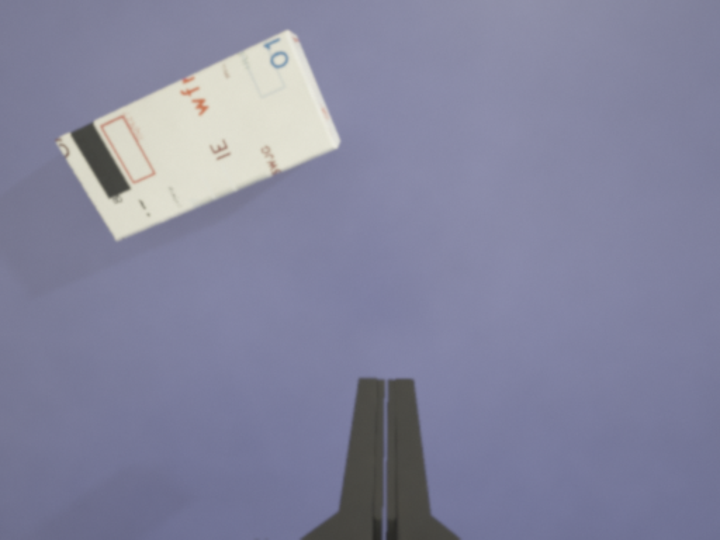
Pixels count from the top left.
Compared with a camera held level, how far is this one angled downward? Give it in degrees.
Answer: 69
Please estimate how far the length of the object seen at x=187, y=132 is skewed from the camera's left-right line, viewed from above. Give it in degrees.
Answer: 22
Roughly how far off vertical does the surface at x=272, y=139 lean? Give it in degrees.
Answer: 90
